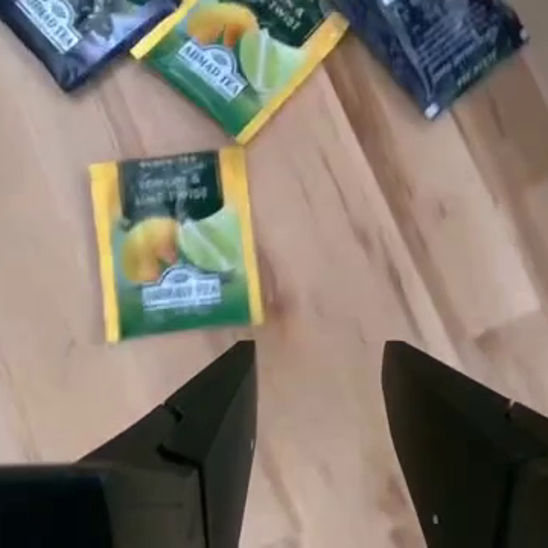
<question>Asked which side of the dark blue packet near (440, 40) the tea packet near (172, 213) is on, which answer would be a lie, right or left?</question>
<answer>right</answer>
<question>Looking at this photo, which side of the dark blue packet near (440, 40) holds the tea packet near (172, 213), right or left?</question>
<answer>left</answer>
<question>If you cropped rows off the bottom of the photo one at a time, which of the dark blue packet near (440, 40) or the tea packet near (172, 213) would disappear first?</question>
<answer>the tea packet</answer>
